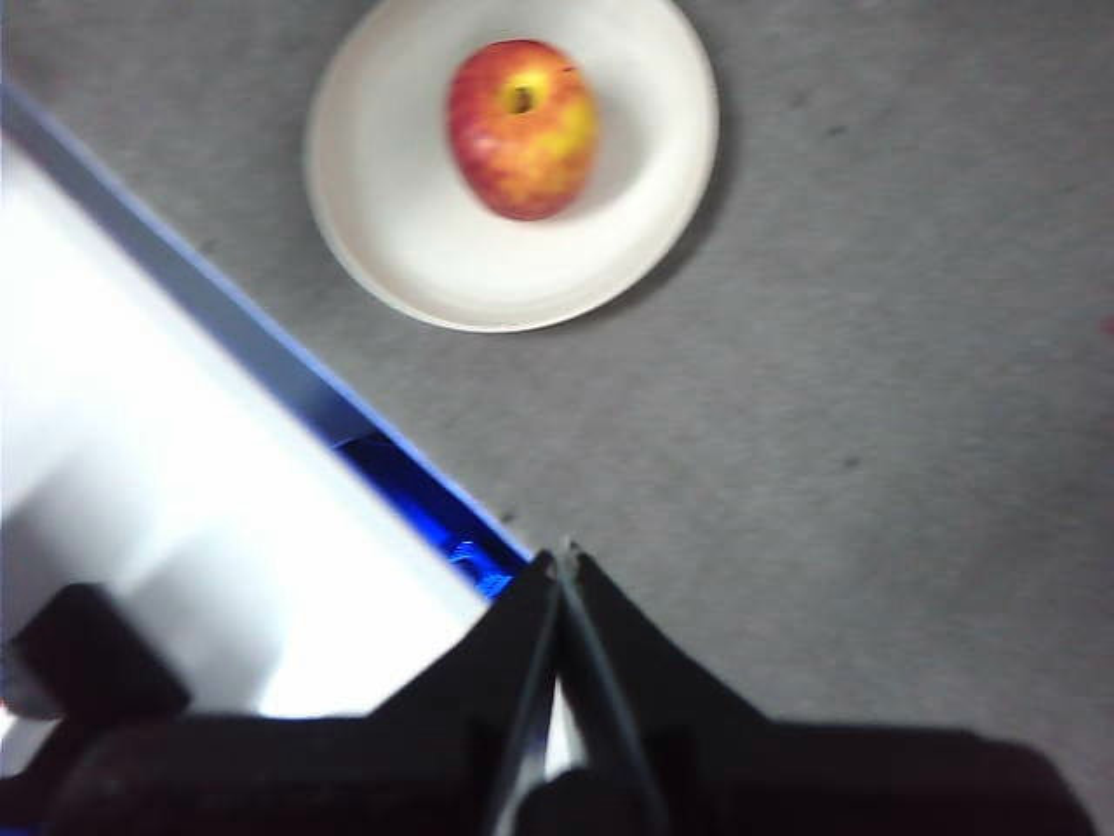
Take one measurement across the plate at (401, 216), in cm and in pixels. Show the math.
True size ~ 19.9 cm
Edge pixels: (305, 166), (711, 166)
Apparent size = 711 - 305 = 406 px
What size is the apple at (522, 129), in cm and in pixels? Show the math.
True size ~ 6.6 cm
Edge pixels: (448, 129), (597, 129)
Apparent size = 597 - 448 = 149 px
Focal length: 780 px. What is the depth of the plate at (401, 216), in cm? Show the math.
Distance from the camera = focal length * true size / apparent size = 780 * 19.9 / 406 = 38.2 cm
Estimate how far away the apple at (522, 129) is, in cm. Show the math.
Distance from the camera = focal length * true size / apparent size = 780 * 6.6 / 149 = 34.6 cm
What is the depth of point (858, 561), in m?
0.355
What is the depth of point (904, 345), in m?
0.368
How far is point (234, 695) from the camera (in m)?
0.373
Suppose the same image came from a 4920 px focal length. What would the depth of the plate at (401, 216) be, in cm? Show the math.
Distance from the camera = focal length * true size / apparent size = 4920 * 19.9 / 406 = 241.2 cm
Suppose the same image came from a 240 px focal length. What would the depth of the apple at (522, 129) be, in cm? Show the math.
Distance from the camera = focal length * true size / apparent size = 240 * 6.6 / 149 = 10.6 cm
